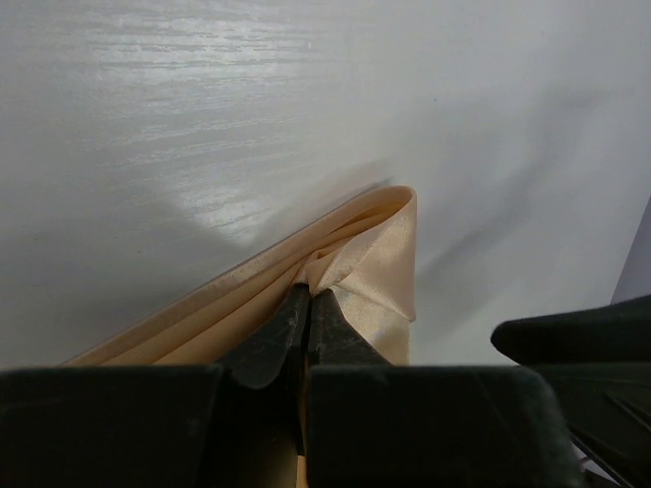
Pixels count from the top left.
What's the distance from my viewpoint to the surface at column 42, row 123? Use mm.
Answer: 87 mm.
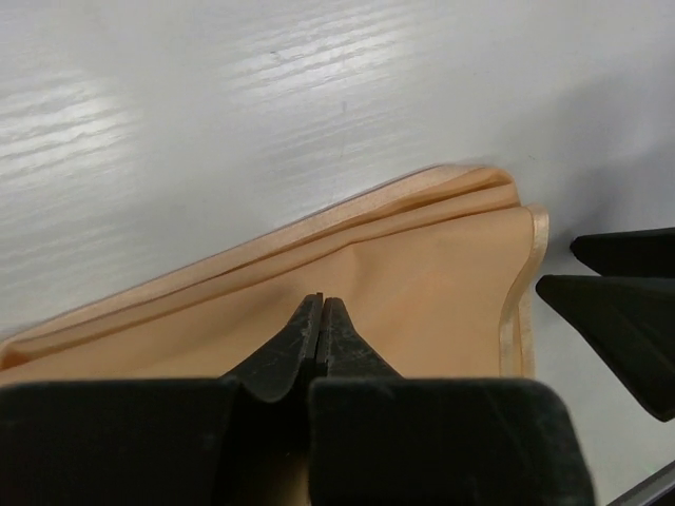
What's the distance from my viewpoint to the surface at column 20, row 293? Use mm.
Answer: 145 mm.
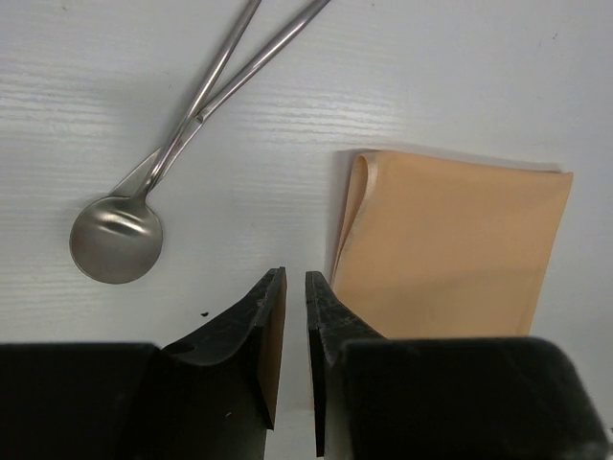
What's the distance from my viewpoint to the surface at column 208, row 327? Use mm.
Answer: 89 mm.
